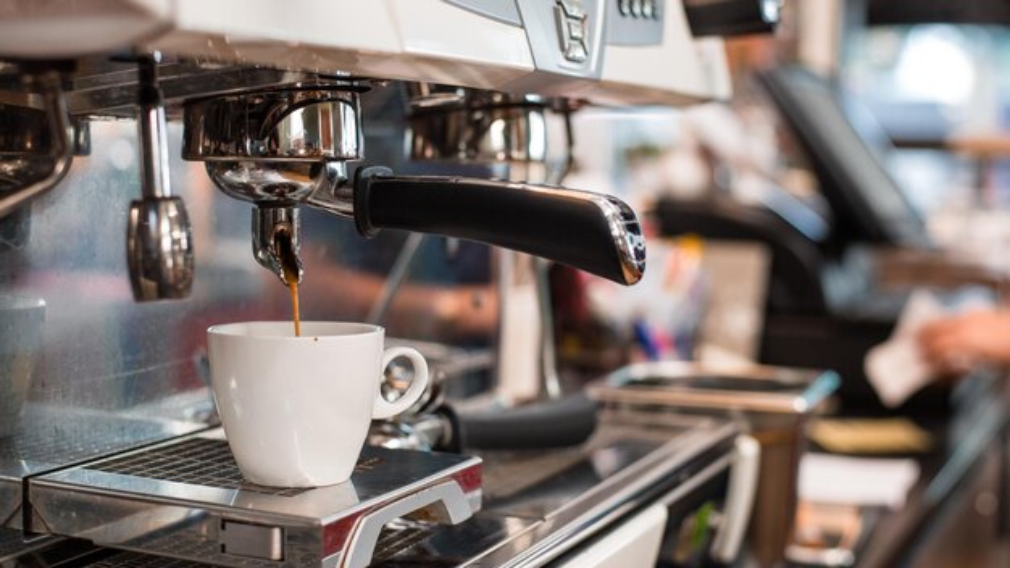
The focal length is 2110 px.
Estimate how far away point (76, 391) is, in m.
0.907
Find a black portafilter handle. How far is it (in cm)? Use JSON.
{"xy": [509, 218], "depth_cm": 81.8}
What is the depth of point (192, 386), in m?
0.980
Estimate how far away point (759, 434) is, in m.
1.235
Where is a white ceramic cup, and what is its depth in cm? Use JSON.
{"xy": [302, 396], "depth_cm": 82.4}
